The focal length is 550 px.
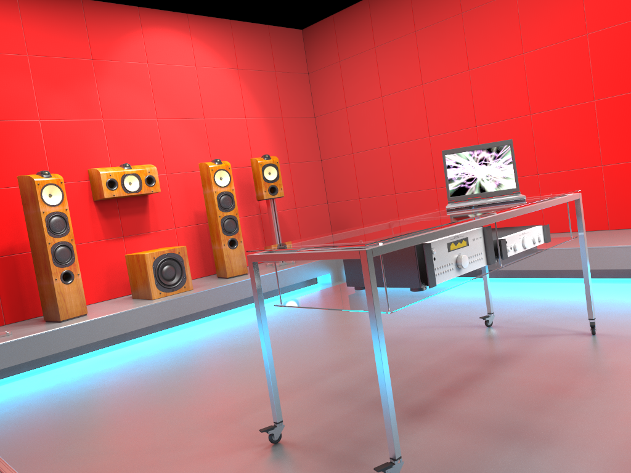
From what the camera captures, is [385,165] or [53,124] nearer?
[53,124]

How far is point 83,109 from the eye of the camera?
14.7ft

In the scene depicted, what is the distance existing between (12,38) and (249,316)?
110 inches

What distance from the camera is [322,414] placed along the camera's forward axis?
2128 millimetres

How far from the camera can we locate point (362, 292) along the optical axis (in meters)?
1.94

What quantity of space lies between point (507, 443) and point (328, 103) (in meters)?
4.94

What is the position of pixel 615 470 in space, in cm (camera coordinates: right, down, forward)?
(80, 62, 146)

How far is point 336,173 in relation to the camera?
620cm

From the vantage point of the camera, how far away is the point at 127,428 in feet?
7.49

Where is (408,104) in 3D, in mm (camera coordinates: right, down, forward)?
(910, -1298, 5365)

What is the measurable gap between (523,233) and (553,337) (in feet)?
2.34

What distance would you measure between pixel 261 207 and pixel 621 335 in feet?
12.5

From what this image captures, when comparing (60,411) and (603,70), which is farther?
(603,70)

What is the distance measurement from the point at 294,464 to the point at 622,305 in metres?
2.19

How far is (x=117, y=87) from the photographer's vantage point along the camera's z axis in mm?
4695

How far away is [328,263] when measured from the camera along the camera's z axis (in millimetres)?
5215

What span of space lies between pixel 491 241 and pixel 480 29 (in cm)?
334

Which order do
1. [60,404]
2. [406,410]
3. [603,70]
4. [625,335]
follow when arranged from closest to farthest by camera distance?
1. [406,410]
2. [625,335]
3. [60,404]
4. [603,70]

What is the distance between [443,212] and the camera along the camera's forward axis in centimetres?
235

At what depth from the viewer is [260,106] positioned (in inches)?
227

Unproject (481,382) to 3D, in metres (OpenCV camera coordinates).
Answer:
(0.67, 0.59, 2.20)

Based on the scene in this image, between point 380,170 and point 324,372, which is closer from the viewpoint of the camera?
point 324,372

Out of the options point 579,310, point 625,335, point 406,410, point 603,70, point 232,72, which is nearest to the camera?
point 406,410
